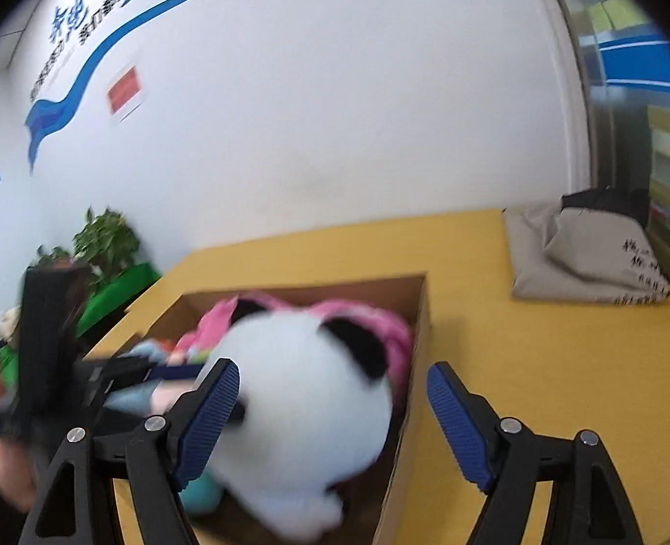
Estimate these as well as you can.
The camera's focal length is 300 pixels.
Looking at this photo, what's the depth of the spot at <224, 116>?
Roughly 79 cm
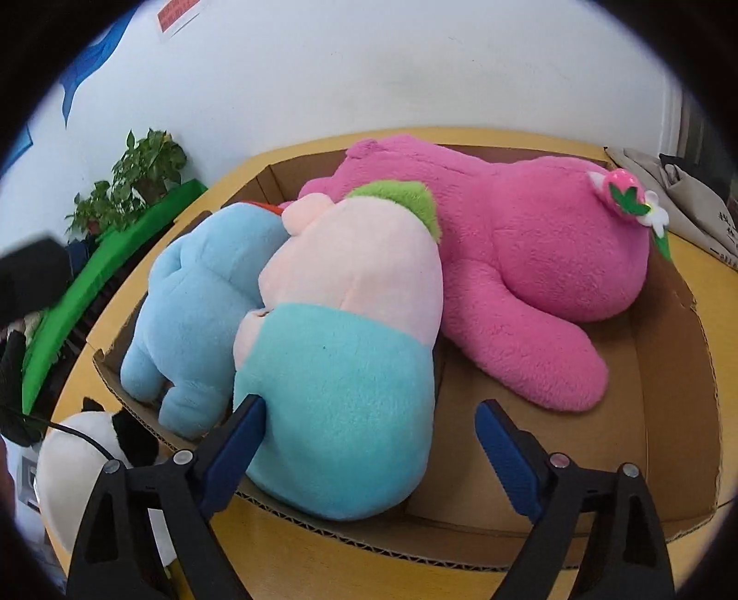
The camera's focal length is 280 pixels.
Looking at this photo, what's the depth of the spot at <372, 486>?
Roughly 10 cm
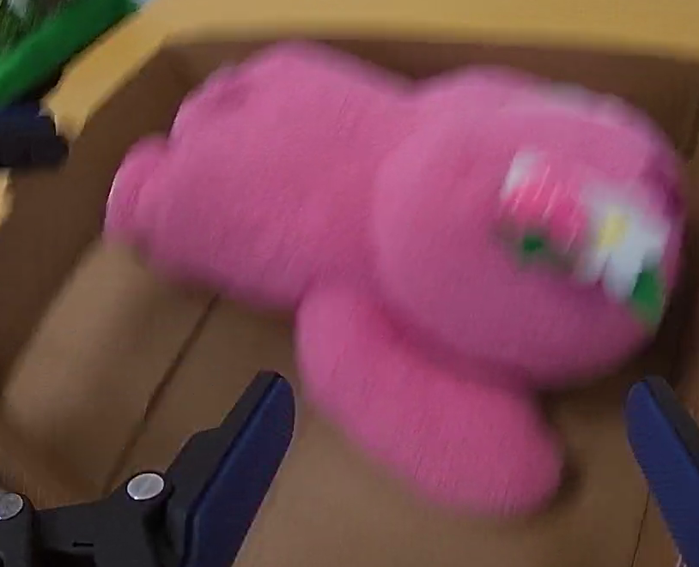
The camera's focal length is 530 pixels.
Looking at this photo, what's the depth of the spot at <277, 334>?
Roughly 30 cm
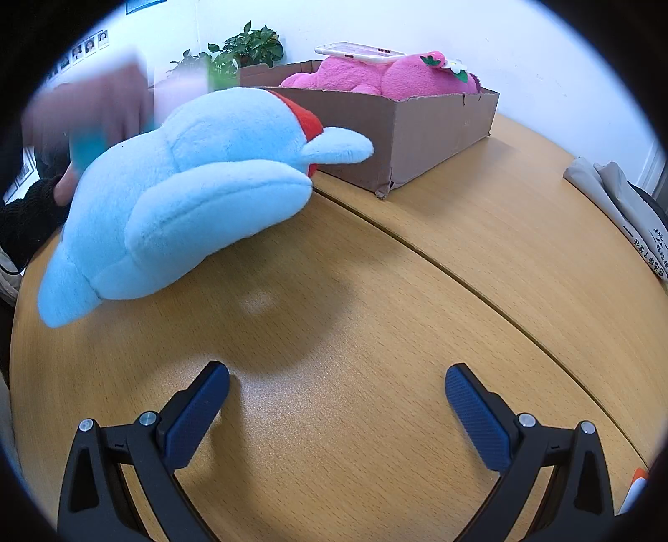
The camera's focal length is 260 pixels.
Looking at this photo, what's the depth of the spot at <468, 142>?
Roughly 26 cm
